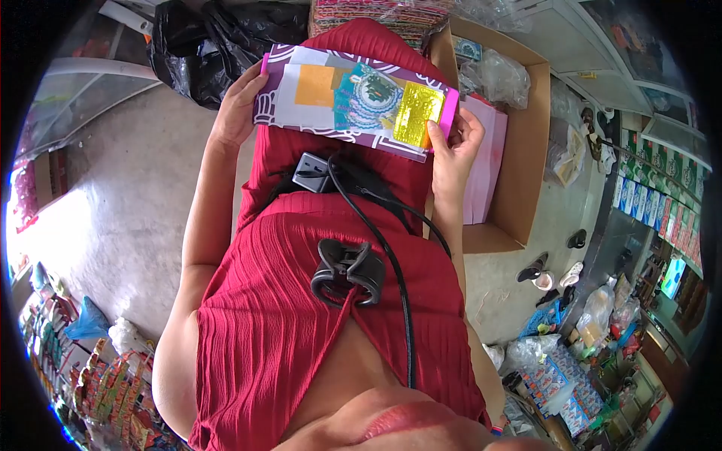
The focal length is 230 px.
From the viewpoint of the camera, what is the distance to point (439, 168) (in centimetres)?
30.9

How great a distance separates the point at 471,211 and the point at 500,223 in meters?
0.130

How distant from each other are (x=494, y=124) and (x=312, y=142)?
757 millimetres

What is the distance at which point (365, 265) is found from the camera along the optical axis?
6.11 inches

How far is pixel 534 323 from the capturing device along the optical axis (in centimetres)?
140.0

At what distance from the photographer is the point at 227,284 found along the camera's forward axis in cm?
17.5

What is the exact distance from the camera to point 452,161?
297 millimetres

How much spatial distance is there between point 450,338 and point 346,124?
0.298 m

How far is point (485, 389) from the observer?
0.531ft

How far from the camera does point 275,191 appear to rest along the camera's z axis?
13.09 inches

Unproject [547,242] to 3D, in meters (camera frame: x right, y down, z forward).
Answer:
(1.065, 0.060, 1.036)

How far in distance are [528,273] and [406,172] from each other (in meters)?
1.237

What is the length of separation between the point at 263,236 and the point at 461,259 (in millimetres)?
309

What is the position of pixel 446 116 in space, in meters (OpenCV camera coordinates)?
(0.128, -0.179, 0.311)

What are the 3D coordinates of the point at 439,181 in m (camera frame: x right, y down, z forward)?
(0.109, -0.073, 0.315)

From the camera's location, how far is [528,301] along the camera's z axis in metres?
1.270

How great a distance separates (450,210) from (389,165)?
11.8 cm

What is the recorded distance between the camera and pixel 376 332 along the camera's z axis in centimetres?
15.4
